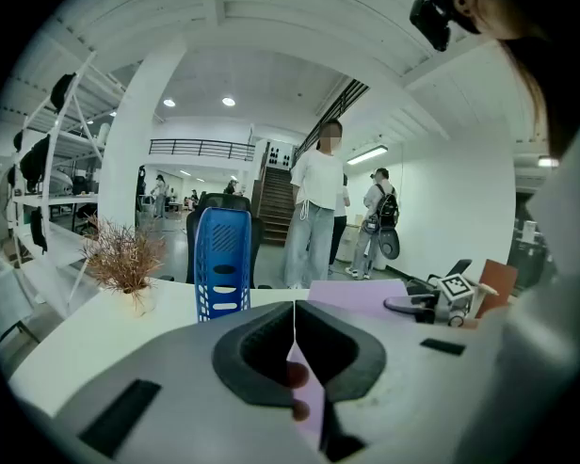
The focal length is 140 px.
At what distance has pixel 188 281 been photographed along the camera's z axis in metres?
0.770

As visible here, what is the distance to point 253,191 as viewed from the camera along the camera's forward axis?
8.420ft

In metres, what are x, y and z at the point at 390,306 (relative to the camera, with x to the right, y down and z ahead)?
(0.201, 0.151, 0.232)

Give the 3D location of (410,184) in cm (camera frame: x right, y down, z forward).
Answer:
(220.1, -85.7, 204.2)

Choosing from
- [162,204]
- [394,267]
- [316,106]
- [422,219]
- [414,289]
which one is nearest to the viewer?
[414,289]

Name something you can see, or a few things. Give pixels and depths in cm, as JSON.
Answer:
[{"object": "blue file holder", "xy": [222, 262], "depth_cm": 29.4}]

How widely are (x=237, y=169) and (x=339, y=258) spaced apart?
5.616m

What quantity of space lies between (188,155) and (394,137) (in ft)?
24.439

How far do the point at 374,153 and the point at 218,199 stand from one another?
2.873 m

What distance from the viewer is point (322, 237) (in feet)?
3.803

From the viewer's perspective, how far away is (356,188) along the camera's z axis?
139.92 inches

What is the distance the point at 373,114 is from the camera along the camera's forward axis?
5.105ft

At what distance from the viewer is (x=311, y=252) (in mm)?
1198

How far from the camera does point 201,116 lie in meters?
4.882

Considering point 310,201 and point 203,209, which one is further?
point 310,201

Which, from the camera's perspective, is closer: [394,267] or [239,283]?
[239,283]

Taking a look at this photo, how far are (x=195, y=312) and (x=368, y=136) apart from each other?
335.0 cm

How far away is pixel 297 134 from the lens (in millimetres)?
6153
